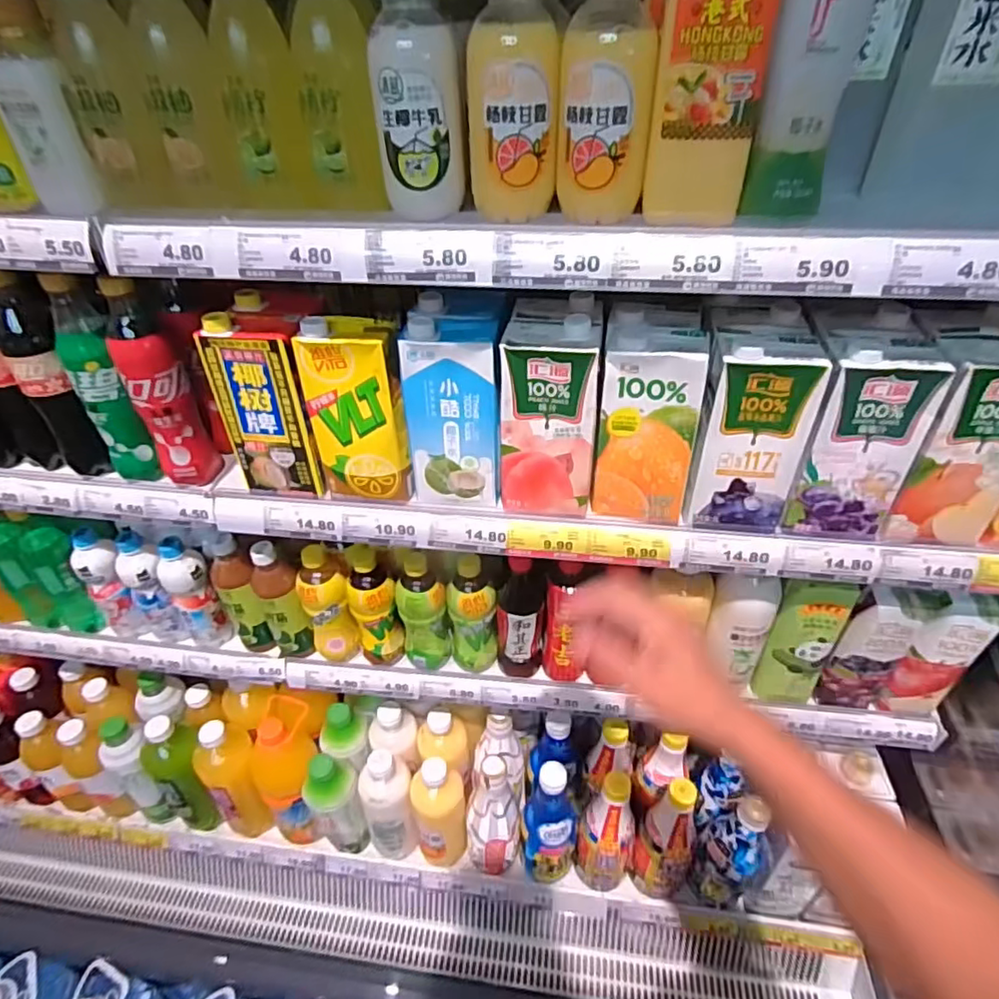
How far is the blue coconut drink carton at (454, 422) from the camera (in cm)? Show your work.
Opposite edges: (447, 315), (451, 505)
Actual span ≈ 19.7 cm
Span in the image = √((451 - 447)² + (505 - 315)²) = 190 px
Focal length ≈ 600 px
Distance from the camera = focal length × actual span / span in the image = 600 × 19.7 / 190 = 62.2 cm
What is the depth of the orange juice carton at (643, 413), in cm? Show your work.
Opposite edges: (662, 306), (641, 522)
Actual span ≈ 21.9 cm
Span in the image = √((662 - 641)² + (522 - 306)²) = 217 px
Distance from the camera = focal length × actual span / span in the image = 600 × 21.9 / 217 = 60.6 cm
